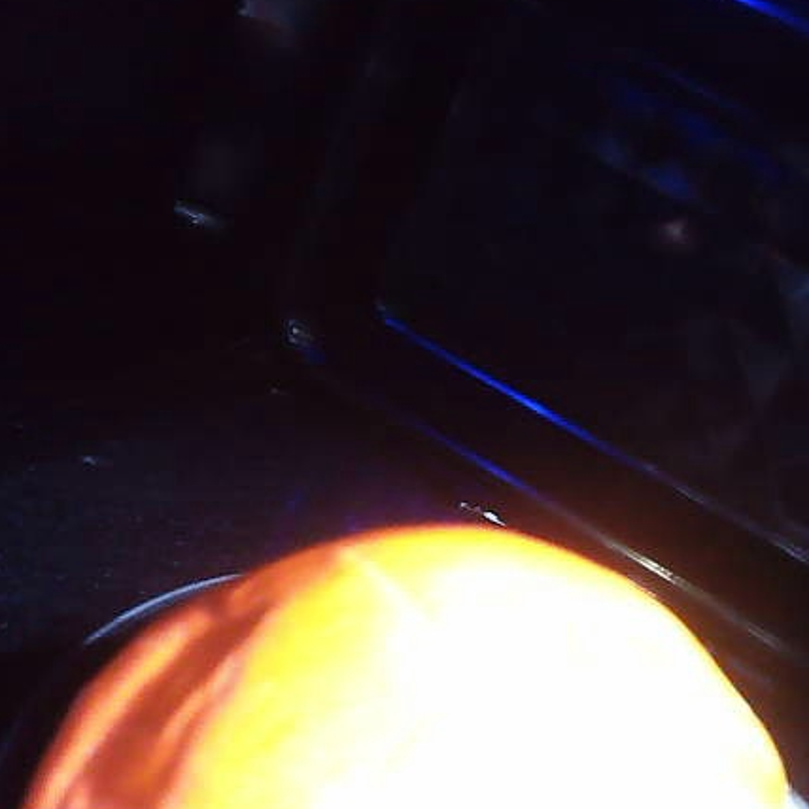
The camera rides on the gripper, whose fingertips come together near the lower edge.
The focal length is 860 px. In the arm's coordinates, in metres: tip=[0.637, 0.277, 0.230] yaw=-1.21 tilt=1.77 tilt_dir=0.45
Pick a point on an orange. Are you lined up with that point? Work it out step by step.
Orange: pixel (413, 724)
Where the gripper would land if it went straight down: (436, 772)
Offset right in the picture ≈ -0.009 m
Offset up in the picture ≈ -0.018 m, after correcting for the viewing angle (in raw pixels, the point is above the landing spot)
Picture right, in the arm's axes = (cos(yaw), sin(yaw)) = (cos(-1.21), sin(-1.21)) = (0.353, -0.936)
Picture up, in the arm's axes = (-sin(yaw), cos(yaw)) = (0.936, 0.353)
Move = offset right × picture right + offset up × picture up = -0.009 × (0.353, -0.936) + (-0.018) × (0.936, 0.353) = (-0.020, 0.002) m
Goal = tip + move = (0.637, 0.277) + (-0.020, 0.002) = (0.617, 0.279) m
Length of the move = √((-0.020)² + 0.002²) = 0.02010 m
Lined up (within 0.02 m)? 0.02010 ≥ 0.02, so no
